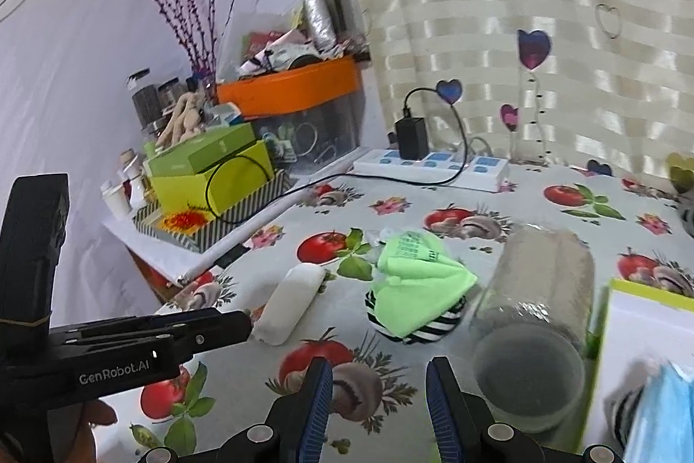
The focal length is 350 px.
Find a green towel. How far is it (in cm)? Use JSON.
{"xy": [423, 282], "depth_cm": 28.5}
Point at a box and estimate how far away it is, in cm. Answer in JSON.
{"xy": [236, 179], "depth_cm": 54.3}
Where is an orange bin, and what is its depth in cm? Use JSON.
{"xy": [295, 90], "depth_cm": 52.0}
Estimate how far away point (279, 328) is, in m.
0.317
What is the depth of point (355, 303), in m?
0.337
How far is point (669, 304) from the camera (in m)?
0.225
